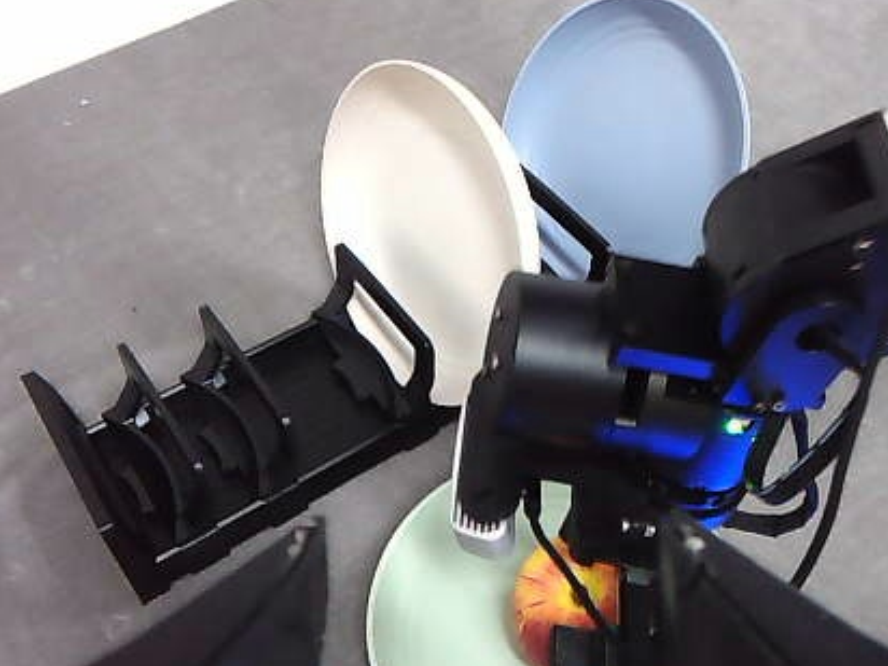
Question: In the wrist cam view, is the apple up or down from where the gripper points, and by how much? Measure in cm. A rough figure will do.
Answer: 21 centimetres down.

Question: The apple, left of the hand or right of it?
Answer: Right.

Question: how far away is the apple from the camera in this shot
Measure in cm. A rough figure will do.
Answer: Approximately 47 centimetres.

